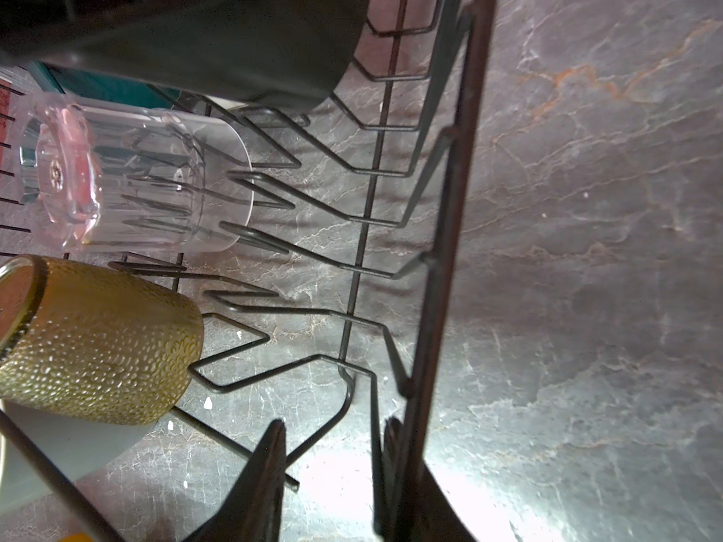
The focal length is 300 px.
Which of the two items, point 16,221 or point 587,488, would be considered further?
point 16,221

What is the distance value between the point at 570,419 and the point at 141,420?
211mm

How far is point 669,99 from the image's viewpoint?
5.81 inches

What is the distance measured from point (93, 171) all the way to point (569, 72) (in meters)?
0.229

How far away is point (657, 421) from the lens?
0.141 meters

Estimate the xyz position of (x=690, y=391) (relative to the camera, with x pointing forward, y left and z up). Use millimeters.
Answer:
(138, -131, -45)

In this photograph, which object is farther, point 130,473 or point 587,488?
point 130,473

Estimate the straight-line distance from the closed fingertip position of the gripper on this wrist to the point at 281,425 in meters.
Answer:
0.014

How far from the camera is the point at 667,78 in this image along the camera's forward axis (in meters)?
0.148

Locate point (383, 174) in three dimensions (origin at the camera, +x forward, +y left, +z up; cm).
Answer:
(18.9, -1.3, 5.6)

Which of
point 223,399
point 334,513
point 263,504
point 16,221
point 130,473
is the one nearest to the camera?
point 263,504

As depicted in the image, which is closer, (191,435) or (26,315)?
(26,315)

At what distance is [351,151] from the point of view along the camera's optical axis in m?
0.200

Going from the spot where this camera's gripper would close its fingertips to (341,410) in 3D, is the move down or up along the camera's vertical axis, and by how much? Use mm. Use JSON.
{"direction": "down", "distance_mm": 31}

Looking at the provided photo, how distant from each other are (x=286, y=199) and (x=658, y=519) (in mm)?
238

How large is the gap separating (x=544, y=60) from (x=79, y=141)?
22.5cm

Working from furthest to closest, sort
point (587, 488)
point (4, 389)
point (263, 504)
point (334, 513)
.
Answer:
point (334, 513) → point (587, 488) → point (4, 389) → point (263, 504)

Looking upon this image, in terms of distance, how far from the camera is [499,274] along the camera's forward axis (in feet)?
0.543

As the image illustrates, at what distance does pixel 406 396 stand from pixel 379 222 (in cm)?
13.4

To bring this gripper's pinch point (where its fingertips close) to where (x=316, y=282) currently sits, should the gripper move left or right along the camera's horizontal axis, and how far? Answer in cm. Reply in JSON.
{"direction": "left", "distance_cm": 1.9}

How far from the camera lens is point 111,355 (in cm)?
13.2

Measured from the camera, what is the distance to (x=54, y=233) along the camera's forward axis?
0.121 meters

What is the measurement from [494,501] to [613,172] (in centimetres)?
15.7

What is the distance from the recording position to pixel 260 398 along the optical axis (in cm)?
21.2

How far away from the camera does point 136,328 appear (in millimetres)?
141

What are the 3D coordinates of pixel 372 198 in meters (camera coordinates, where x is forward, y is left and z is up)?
(0.192, -0.006, 0.043)

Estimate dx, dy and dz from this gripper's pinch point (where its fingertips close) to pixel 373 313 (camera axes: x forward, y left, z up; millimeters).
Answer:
(92, -17, 24)
